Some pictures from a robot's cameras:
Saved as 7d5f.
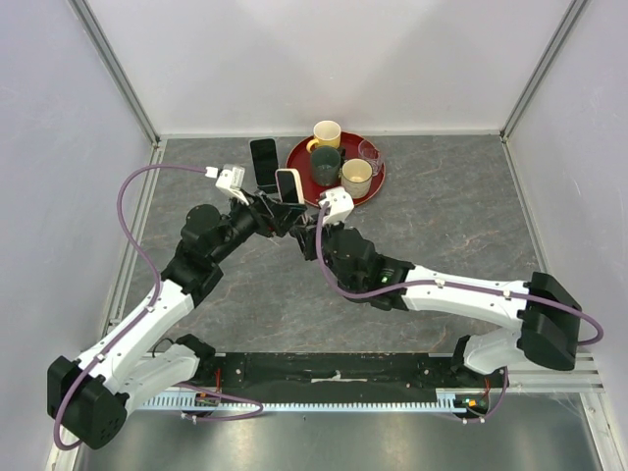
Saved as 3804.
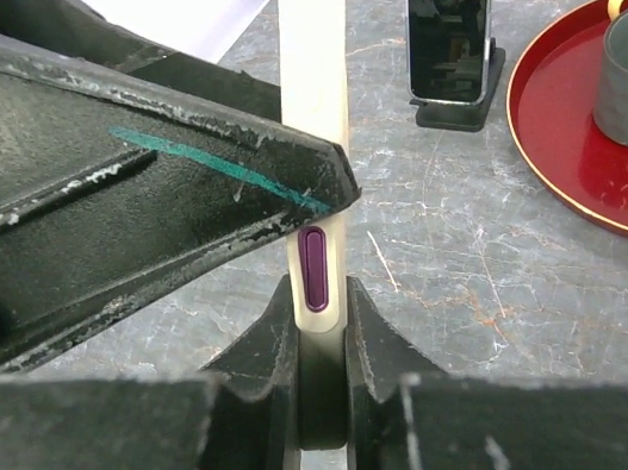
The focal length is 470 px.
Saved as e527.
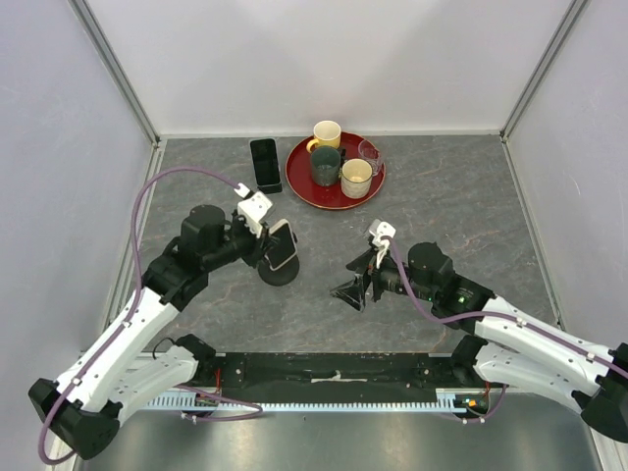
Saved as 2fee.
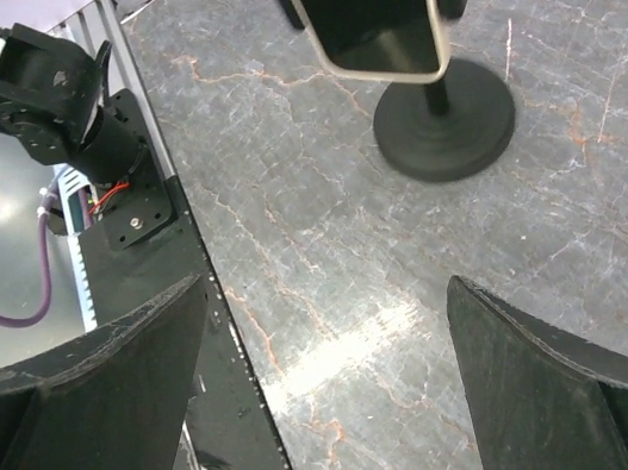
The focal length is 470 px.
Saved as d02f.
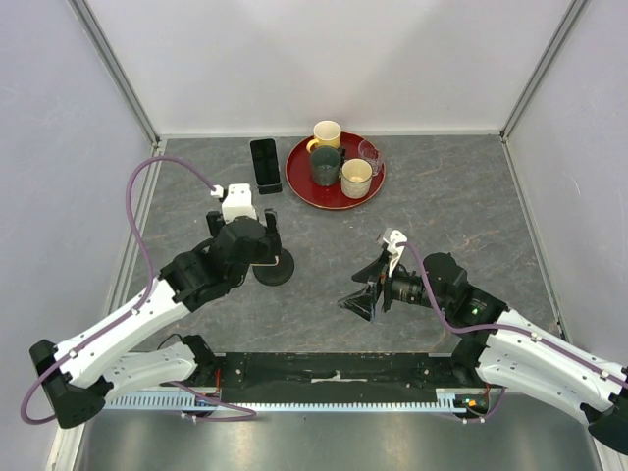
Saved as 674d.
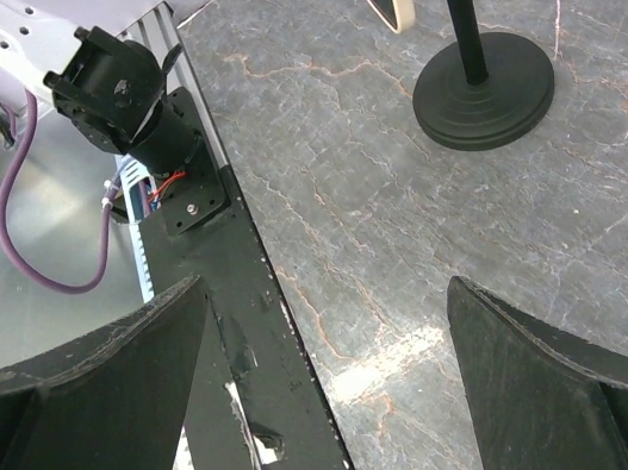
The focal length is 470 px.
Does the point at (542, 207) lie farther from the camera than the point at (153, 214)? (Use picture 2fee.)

No.

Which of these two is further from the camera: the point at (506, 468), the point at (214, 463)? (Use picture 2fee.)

I think the point at (214, 463).

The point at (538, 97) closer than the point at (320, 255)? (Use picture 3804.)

No.

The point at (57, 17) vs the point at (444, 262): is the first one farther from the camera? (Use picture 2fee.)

Yes.

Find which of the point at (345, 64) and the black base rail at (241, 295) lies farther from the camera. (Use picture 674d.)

I think the point at (345, 64).

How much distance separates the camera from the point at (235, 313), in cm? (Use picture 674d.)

About 39.8 centimeters from the camera.

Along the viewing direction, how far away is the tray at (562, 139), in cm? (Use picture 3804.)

The tray at (562, 139) sits about 41.2 centimeters away.

